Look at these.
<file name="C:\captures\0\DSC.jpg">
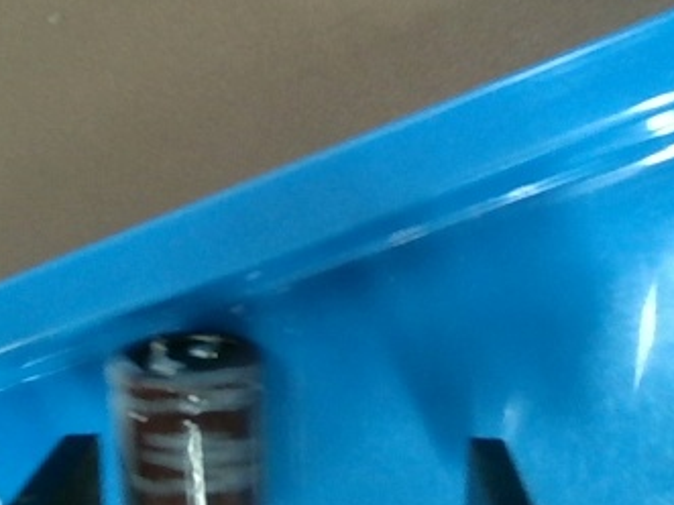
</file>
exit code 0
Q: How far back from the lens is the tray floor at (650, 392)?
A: 15.6 cm
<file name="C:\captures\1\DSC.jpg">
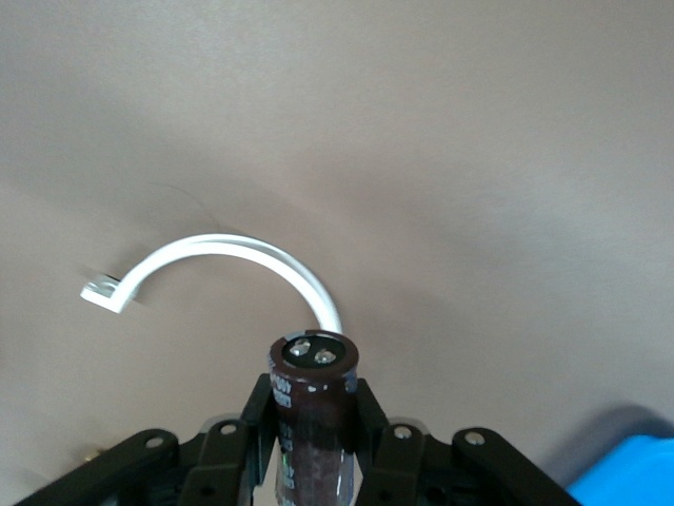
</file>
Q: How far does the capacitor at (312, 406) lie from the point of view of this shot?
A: 12.6 cm
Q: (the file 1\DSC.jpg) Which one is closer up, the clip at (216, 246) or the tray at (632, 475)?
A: the clip
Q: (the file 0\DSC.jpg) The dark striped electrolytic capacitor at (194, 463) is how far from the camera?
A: 15.3 cm
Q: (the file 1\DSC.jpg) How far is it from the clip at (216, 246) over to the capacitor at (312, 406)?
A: 15.7 cm
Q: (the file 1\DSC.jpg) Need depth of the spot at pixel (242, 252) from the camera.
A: 25.7 cm
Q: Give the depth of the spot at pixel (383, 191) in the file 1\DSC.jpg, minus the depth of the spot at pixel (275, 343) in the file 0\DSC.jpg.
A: 9.8 cm
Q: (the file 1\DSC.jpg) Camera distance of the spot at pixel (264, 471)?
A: 13.2 cm
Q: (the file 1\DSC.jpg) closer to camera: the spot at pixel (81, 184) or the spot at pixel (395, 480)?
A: the spot at pixel (395, 480)
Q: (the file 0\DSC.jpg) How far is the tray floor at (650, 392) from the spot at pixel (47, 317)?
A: 11.5 cm
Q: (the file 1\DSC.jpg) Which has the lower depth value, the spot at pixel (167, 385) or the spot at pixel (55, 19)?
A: the spot at pixel (55, 19)
